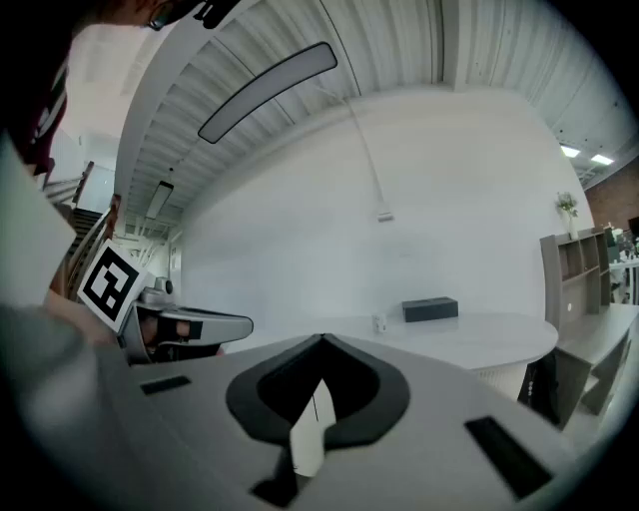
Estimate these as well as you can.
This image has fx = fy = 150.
How much distance separates the camera from the spot at <382, 198>? Answer in cm. Digits only.
Answer: 83.1
Between the spot at <399, 313> and the spot at <224, 268>, which is nearer the lens?
Answer: spot at <399, 313>
Is the spot at <320, 171> more distant from the camera than 200 cm?
Answer: Nope.
Compute the norm of the vector from the spot at <327, 254> to the spot at <271, 167>. Answer in cm. Digits only.
Answer: 99.5
